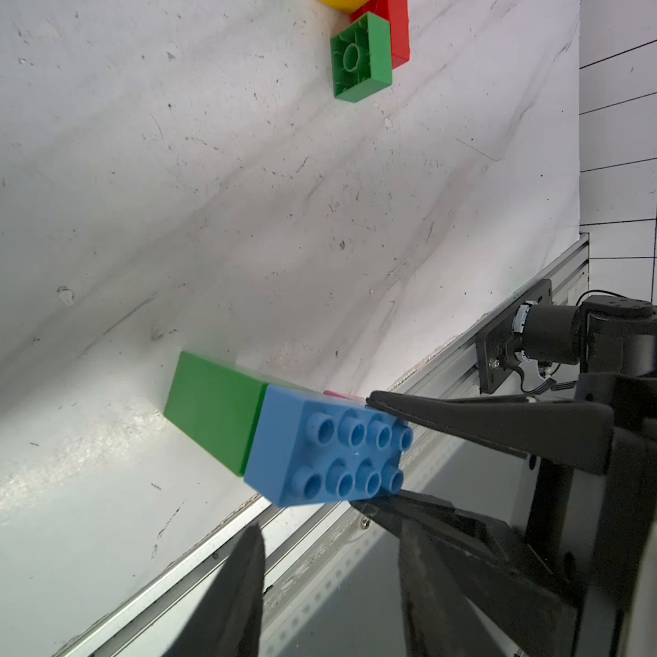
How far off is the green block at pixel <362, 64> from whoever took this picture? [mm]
approximately 219 mm
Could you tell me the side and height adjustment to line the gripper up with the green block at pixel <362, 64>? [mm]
right 27 mm, up 121 mm
